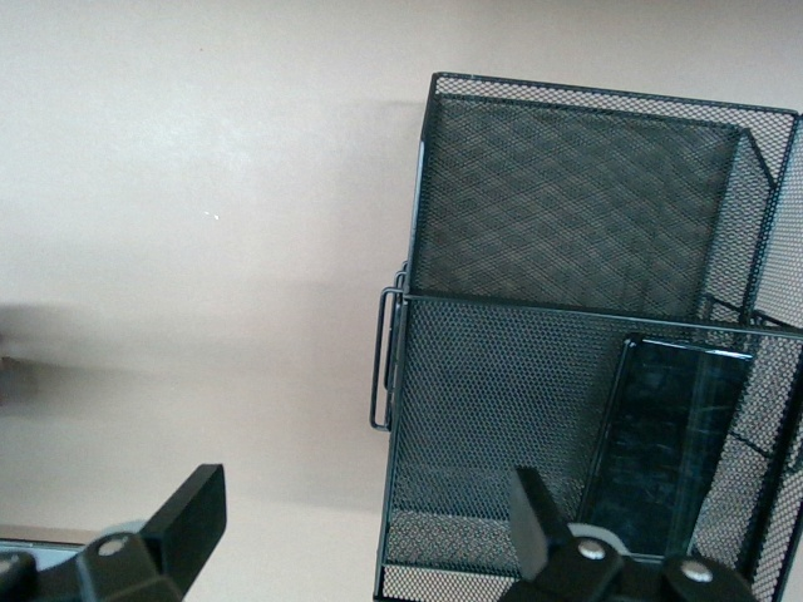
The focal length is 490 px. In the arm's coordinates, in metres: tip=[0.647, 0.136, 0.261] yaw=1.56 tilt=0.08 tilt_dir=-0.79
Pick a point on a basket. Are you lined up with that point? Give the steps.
Basket: at (565, 200)
Spot straight below the gripper: (395, 367)
Error right in the picture ≈ 0.131 m
Error up in the picture ≈ 0.100 m
Picture right, in the arm's axes = (cos(yaw), sin(yaw)) = (cos(1.56), sin(1.56)) = (0.011, 1.000)
Picture up, in the arm's axes = (-sin(yaw), cos(yaw)) = (-1.000, 0.011)
Move = error right × picture right + error up × picture up = 0.131 × (0.011, 1.000) + 0.100 × (-1.000, 0.011) = (-0.099, 0.132) m
Target = tip + move = (0.647, 0.136) + (-0.099, 0.132) = (0.548, 0.268) m
Distance to move = √((-0.099)² + 0.132²) = 0.165 m
Lined up (within 0.02 m)? 0.165 ≥ 0.02, so no
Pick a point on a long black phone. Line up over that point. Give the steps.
Long black phone: at (665, 439)
Spot straight below the gripper: (395, 367)
Error right in the picture ≈ 0.161 m
Error up in the picture ≈ -0.045 m
Picture right, in the arm's axes = (cos(yaw), sin(yaw)) = (cos(1.56), sin(1.56)) = (0.011, 1.000)
Picture up, in the arm's axes = (-sin(yaw), cos(yaw)) = (-1.000, 0.011)
Move = error right × picture right + error up × picture up = 0.161 × (0.011, 1.000) + (-0.045) × (-1.000, 0.011) = (0.047, 0.161) m
Target = tip + move = (0.647, 0.136) + (0.047, 0.161) = (0.694, 0.297) m
Distance to move = √(0.047² + 0.161²) = 0.168 m
Lined up already (within 0.02 m)? 0.168 ≥ 0.02, so no
